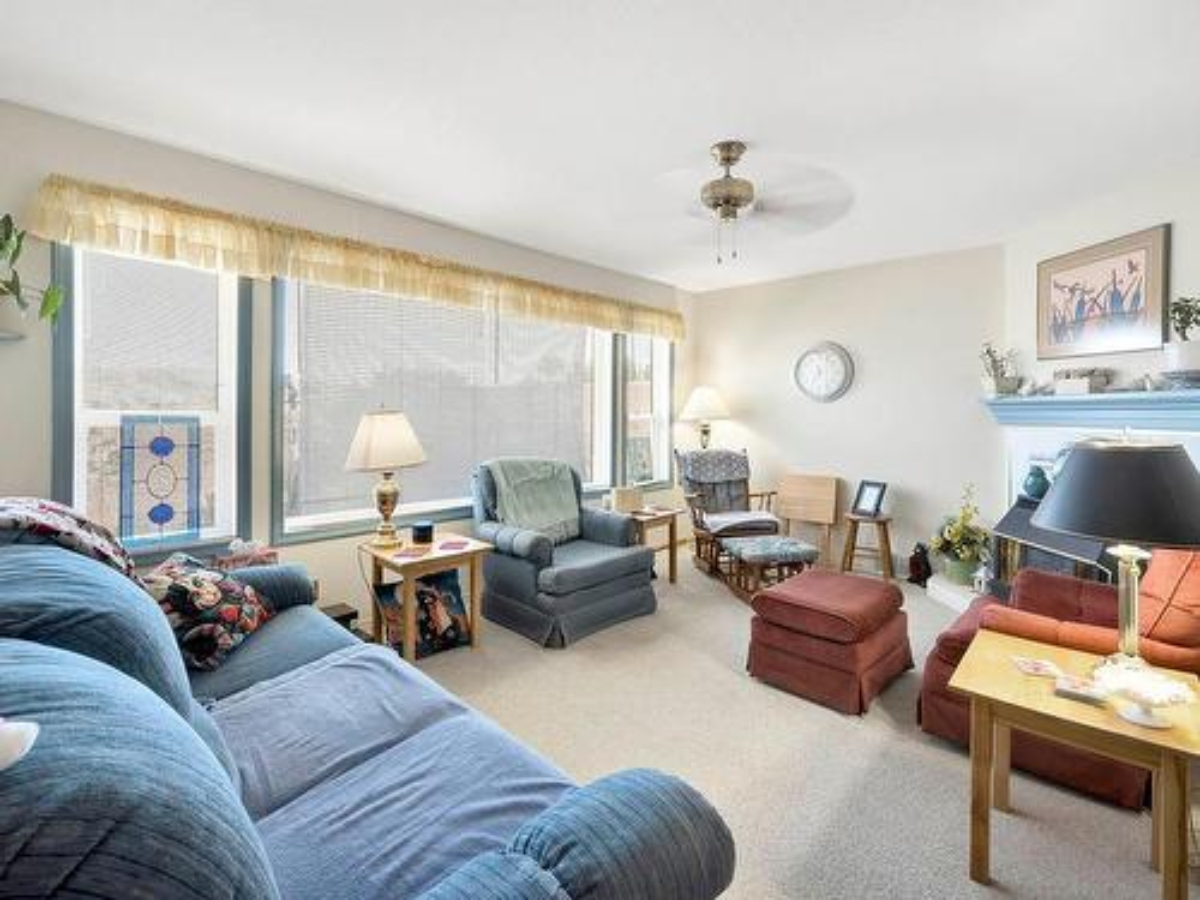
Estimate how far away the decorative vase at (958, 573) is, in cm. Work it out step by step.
Edges: (939, 561), (978, 567)
Physical size: about 26.7 cm
Size in pixels = sqrt((978 - 939)^2 + (567 - 561)^2) = 39 px
Focal length: about 590 px
Distance = focal length * physical size / size in pixels = 590 * 26.7 / 39 = 403.9 cm
